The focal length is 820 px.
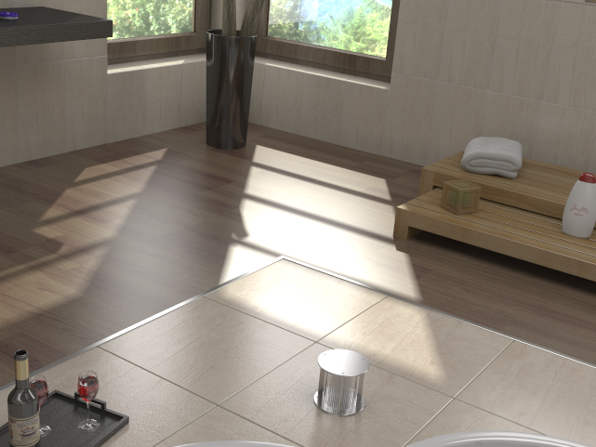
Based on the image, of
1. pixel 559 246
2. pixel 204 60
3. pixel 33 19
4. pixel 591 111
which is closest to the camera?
pixel 559 246

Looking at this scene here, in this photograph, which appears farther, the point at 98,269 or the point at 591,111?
the point at 591,111

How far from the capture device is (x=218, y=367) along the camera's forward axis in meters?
2.52

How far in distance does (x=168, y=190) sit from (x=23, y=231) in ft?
2.75

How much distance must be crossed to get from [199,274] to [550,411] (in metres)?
1.38

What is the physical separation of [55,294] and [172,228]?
30.7 inches

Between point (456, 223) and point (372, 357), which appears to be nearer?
point (372, 357)

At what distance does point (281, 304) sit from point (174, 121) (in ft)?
8.14

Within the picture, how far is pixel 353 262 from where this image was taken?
11.1ft

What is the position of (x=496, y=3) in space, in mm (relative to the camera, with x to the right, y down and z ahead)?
(1042, -1154, 4327)

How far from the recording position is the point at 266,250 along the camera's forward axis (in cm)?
342

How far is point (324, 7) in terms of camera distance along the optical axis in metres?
5.15

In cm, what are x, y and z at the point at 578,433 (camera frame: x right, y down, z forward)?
(80, 60, 234)

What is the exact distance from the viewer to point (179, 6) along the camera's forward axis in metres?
5.20

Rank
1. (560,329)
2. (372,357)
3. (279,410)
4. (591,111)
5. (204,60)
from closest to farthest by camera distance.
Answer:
(279,410)
(372,357)
(560,329)
(591,111)
(204,60)

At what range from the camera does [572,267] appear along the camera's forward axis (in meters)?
3.25

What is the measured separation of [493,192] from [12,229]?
6.97 feet

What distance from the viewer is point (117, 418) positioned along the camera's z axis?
2212mm

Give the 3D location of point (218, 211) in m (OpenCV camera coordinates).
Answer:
(-0.37, -0.06, 3.82)

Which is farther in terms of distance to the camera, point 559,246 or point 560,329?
point 559,246

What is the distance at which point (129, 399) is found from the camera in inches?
91.4

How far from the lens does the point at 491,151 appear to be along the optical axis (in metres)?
3.99

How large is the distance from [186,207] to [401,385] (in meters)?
1.66
